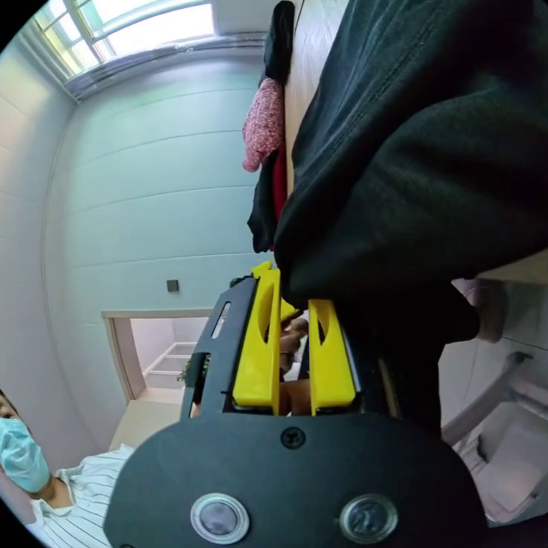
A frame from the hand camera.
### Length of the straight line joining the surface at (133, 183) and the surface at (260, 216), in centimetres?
Approximately 197.5 centimetres.

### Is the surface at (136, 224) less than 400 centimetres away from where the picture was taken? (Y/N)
Y

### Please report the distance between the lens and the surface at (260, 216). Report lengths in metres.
Depth: 0.987 metres.

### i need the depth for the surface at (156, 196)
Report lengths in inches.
About 78.6 inches.

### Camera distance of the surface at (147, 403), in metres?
Maybe 2.161 metres.

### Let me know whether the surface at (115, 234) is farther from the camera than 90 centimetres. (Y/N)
Y

